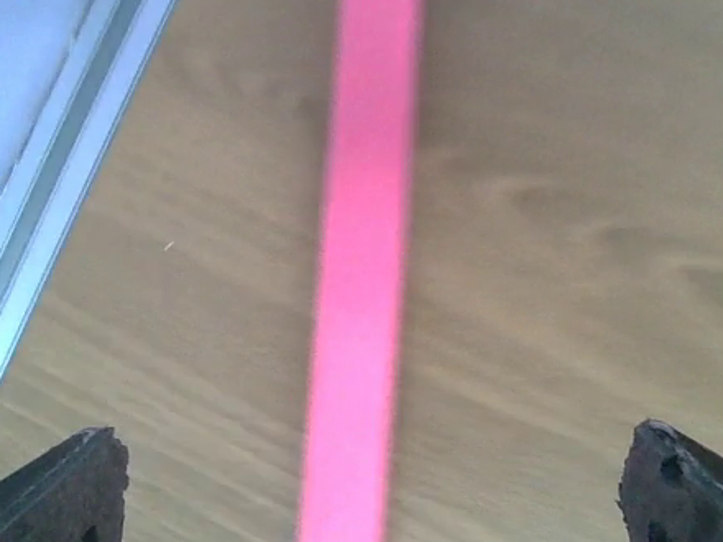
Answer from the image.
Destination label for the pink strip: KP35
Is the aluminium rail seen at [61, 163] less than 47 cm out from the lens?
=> Yep.
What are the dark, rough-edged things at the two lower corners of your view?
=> Fingers
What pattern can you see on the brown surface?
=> Wood grain
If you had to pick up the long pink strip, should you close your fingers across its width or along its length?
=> Width
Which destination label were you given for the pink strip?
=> KP35
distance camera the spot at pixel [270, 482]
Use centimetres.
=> That's 19.0 cm.
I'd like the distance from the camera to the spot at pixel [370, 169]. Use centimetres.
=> Its depth is about 17.6 cm.
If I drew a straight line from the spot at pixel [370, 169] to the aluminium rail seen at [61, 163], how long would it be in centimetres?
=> About 10.0 cm.
